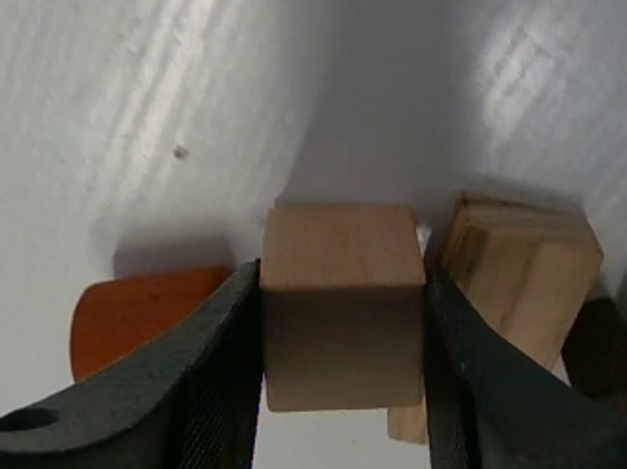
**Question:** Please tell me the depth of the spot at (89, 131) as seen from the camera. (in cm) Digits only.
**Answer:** 15.6

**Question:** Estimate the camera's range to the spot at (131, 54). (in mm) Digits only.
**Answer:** 147

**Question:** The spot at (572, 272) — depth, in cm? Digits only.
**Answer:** 14.8

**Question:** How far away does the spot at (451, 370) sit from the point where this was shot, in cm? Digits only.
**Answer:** 9.4

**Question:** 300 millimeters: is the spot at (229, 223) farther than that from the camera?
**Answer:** no

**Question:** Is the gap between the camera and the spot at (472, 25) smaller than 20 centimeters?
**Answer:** yes

